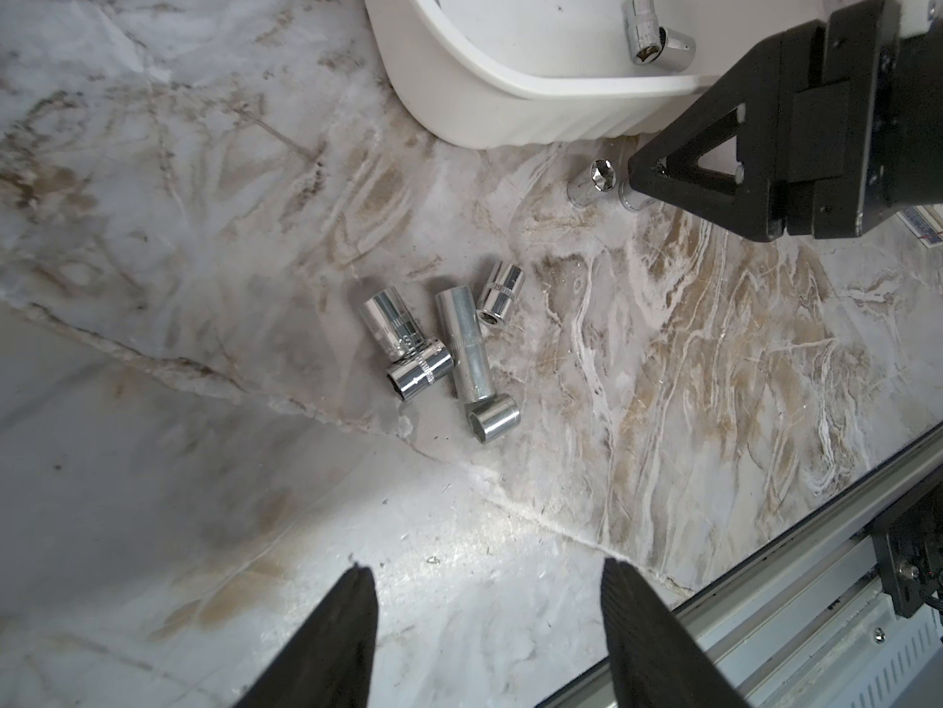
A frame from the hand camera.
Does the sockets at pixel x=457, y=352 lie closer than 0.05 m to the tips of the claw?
no
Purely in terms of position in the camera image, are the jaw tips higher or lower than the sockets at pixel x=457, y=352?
lower
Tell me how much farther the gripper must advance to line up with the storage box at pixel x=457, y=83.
approx. 0.112 m
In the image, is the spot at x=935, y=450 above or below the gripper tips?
above
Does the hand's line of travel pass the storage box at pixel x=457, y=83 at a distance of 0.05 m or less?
no
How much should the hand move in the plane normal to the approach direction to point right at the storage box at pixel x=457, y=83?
left 0.012 m, then up 0.098 m
